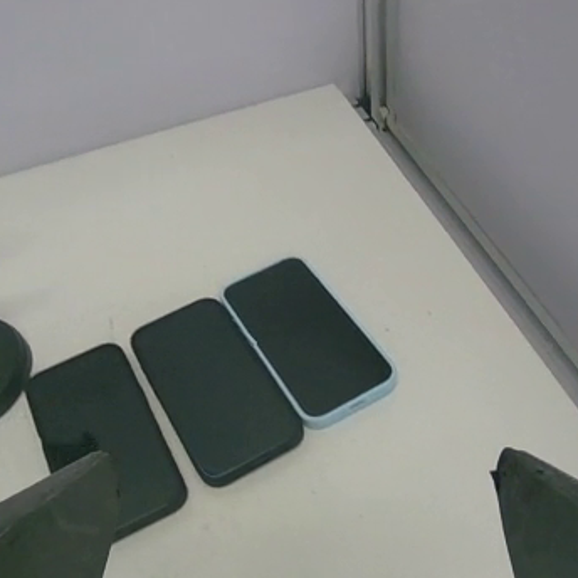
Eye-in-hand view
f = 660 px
<question>Suppose the black case at (x=88, y=404) moved straight down the image without any sideways drift. Would it end up in the left half of the frame?</question>
<answer>yes</answer>
<question>Is the horizontal gap from the black case at (x=88, y=404) to the right edge bigger than half the image width?</question>
<answer>yes</answer>
